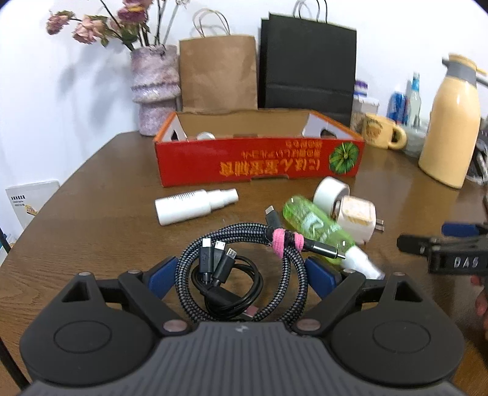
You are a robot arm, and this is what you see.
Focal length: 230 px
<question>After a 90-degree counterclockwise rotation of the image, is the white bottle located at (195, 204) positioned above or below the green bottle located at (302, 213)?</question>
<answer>Below</answer>
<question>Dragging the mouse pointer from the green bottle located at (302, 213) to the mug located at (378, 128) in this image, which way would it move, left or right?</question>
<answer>Right</answer>
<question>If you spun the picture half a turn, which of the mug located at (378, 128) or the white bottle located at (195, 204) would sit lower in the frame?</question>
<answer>The mug</answer>
